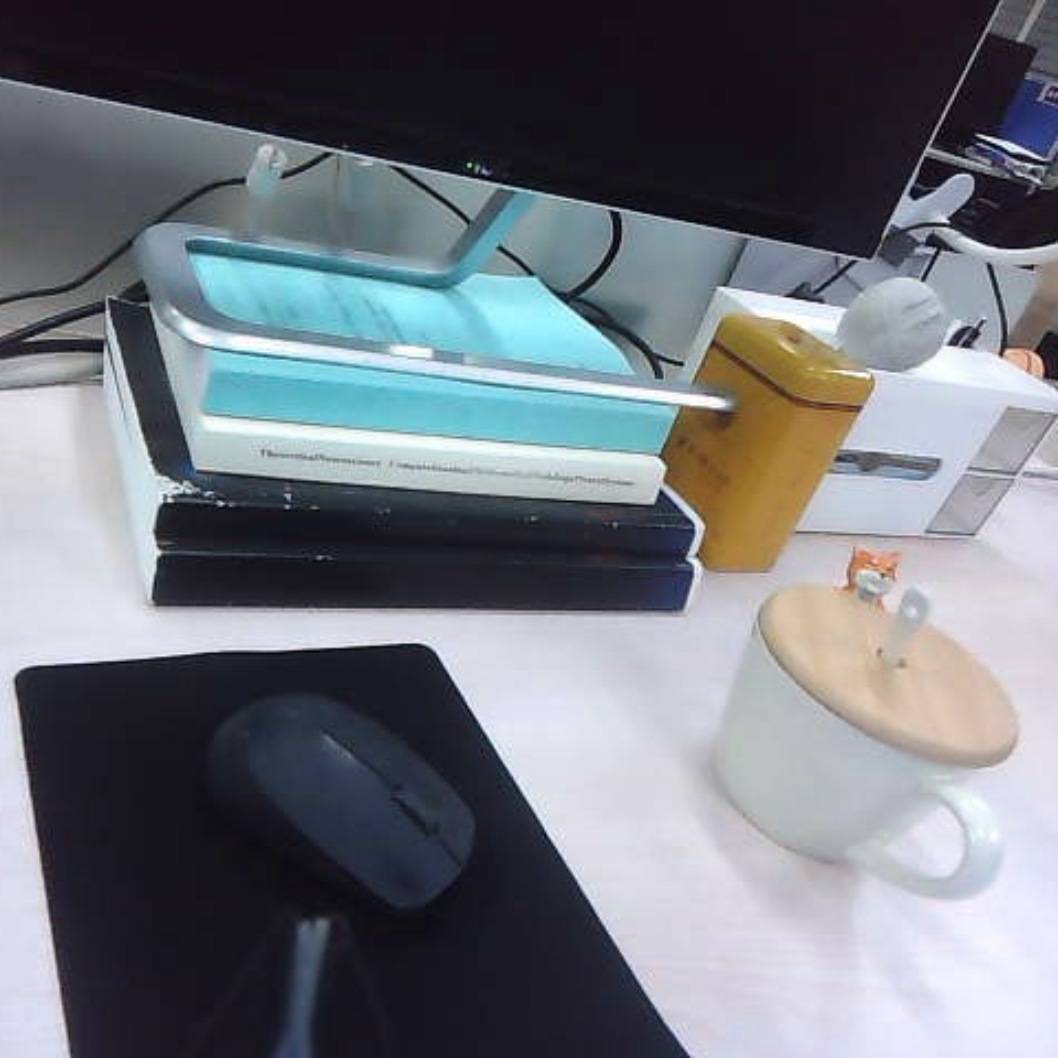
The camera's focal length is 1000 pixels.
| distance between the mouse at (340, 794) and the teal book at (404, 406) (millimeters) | 209 |
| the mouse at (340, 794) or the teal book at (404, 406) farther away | teal book |
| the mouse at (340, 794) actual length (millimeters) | 94 |
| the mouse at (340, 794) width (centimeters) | 5.5 |
